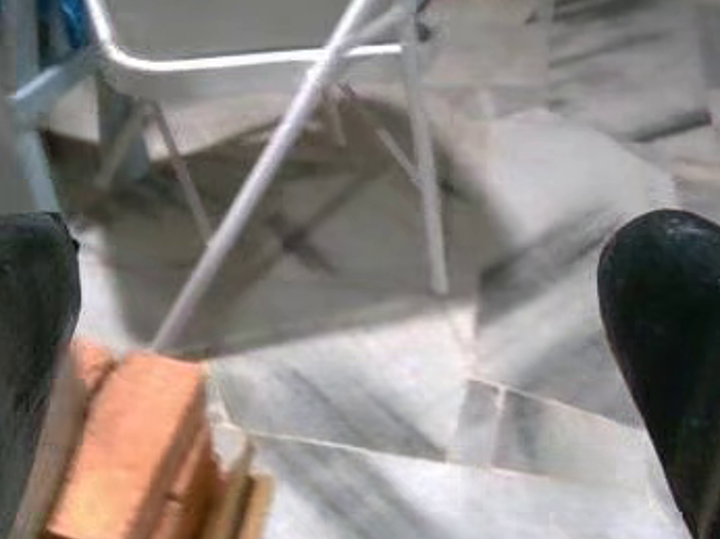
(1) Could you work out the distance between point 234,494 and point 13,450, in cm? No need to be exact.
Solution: 86
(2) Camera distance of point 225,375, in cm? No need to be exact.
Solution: 109
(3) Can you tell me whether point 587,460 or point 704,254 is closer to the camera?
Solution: point 704,254
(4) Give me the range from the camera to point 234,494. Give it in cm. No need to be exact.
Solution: 91
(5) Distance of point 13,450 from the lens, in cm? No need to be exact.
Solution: 8
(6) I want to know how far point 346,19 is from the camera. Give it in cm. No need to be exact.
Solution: 89
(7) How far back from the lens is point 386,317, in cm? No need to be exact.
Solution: 120
